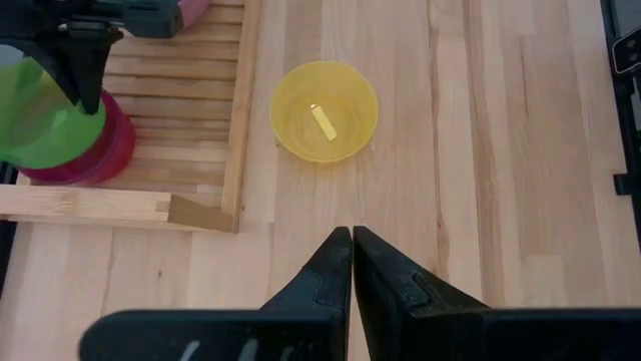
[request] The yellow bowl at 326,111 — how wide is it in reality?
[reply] Around 4.8 in, I'd say.
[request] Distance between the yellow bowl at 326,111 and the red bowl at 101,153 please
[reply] Somewhere around 9.9 in.
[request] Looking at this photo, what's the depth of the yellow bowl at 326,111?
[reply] Somewhere near 15.8 in.
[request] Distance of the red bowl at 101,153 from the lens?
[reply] Roughly 13.3 in from the viewpoint.
